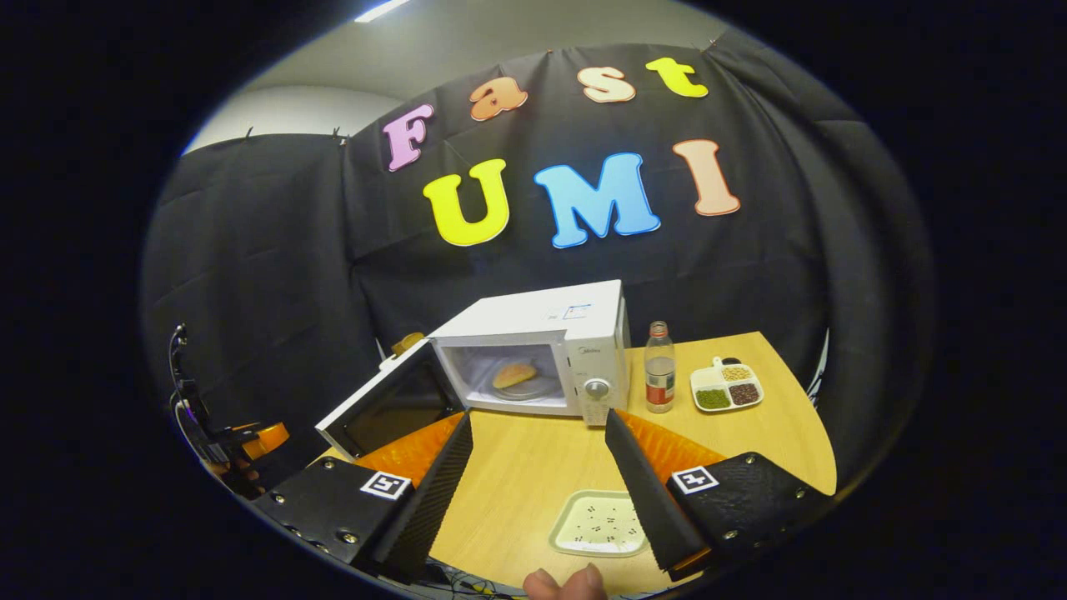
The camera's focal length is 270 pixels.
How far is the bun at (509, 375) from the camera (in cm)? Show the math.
True size: about 11.2 cm
Endpoints: (493, 381), (533, 367)
Size in the image = sqrt((533 - 493)^2 + (381 - 367)^2) = 42 px
Depth = focal length * true size / size in the image = 270 * 11.2 / 42 = 72.0 cm
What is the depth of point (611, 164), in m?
0.633
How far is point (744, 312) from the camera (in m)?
0.612
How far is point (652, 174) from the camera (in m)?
0.606
